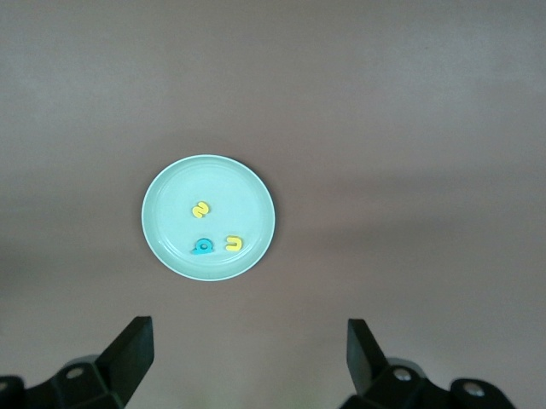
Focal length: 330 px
Q: how far is the blue plate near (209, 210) in front of gripper along the direction its pointing
A. 60.4 cm
B. 21.0 cm
C. 102.5 cm
D. 35.6 cm
A: D. 35.6 cm
Q: Tell me the sideways offset of the blue plate relative to the end effector.
A. left: 8.8 cm
B. right: 8.8 cm
A: A. left: 8.8 cm
Q: tell me up or down in the wrist image to point at the blue plate
A. up
B. down
A: A. up
